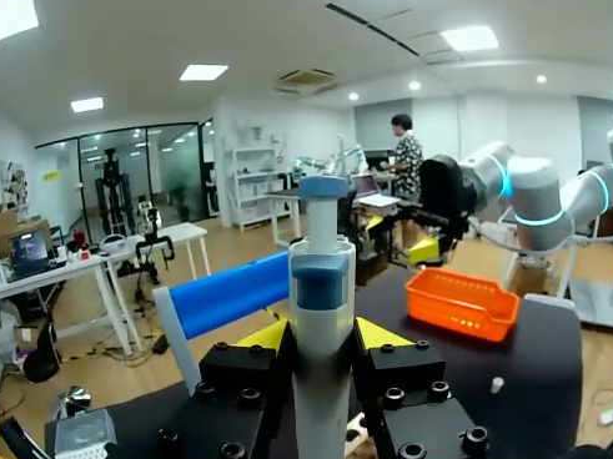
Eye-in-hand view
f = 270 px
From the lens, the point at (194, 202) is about 5.7 m away.
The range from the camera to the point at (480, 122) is 3.9 m.
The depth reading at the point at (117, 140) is 4.3 m.
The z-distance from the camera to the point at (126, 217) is 2.6 m.
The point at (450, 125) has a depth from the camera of 4.6 m.
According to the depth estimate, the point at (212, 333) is 1.8 m from the camera.
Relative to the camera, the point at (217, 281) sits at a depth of 0.3 m.
